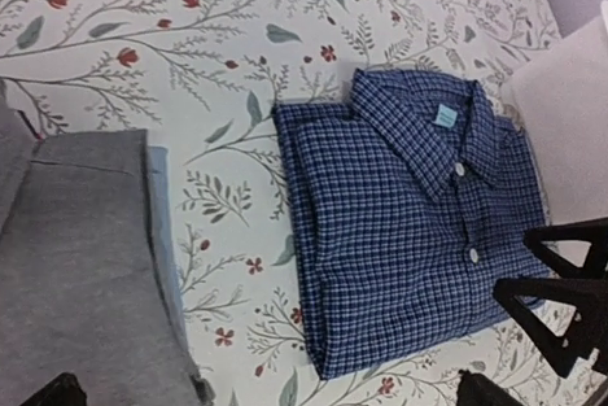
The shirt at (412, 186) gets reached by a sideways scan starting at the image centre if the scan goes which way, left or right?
right

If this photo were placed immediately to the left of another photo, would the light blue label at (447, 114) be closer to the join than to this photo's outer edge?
yes

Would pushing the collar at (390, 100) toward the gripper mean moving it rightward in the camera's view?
no

